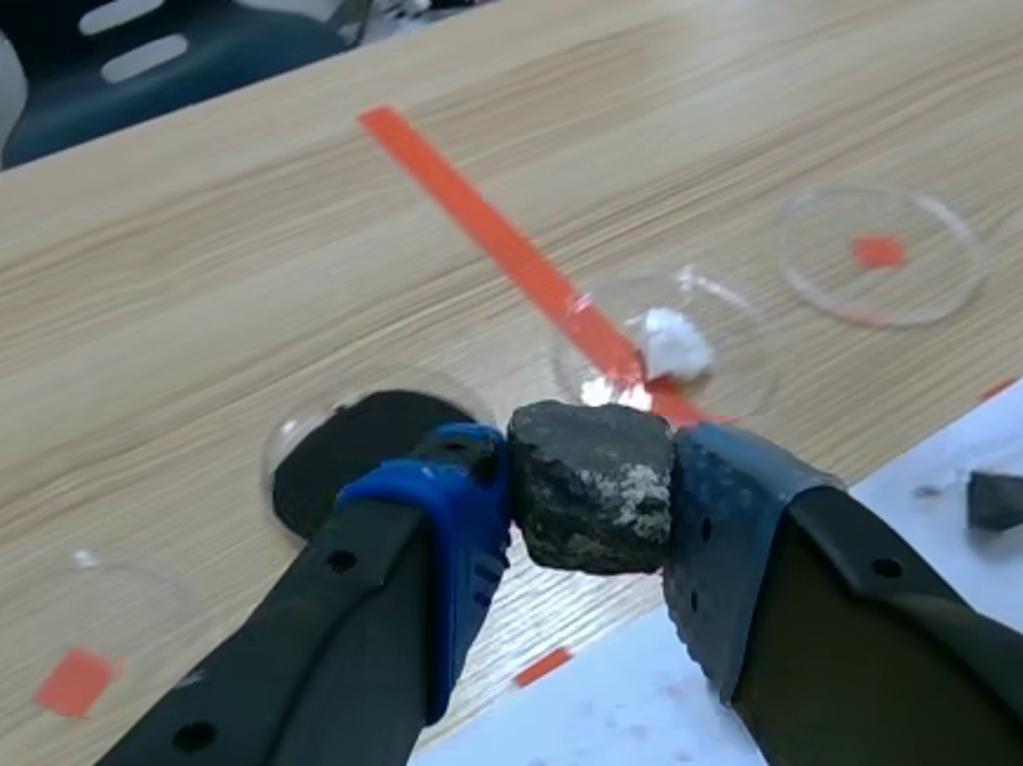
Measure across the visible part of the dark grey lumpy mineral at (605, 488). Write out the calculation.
True size ≈ 2.3 cm
Opposite edges: (513, 488), (669, 488)
Size in pixels = 669 − 513 = 156 px
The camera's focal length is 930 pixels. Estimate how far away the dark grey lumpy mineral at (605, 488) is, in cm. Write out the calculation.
Distance from the camera = focal length × true size ÷ size in pixels = 930 × 2.3 ÷ 156 = 13.7 cm
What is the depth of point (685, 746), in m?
0.275
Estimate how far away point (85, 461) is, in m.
0.347
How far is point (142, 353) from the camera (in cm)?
38.0
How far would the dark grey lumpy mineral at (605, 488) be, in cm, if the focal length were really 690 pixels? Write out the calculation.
Distance from the camera = focal length × true size ÷ size in pixels = 690 × 2.3 ÷ 156 = 10.2 cm
